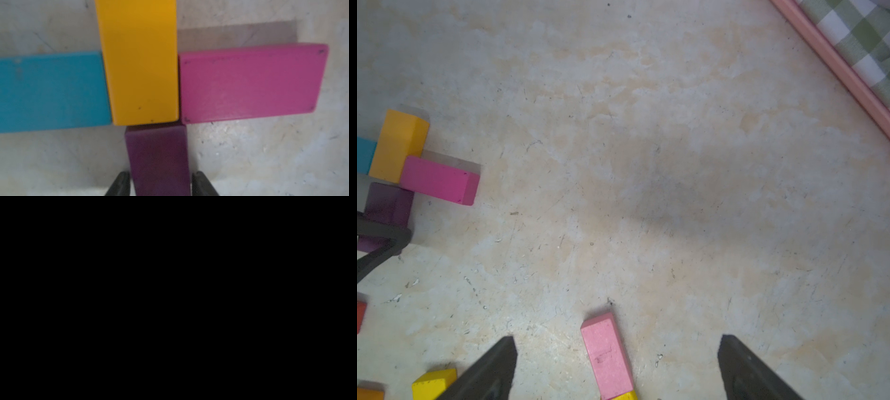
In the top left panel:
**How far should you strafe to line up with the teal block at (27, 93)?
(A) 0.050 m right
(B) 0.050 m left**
(B)

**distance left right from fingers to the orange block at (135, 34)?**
0.007 m left

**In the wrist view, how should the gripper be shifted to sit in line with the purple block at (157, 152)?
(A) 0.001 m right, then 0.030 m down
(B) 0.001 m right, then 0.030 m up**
(B)

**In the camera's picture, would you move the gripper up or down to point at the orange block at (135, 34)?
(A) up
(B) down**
(A)

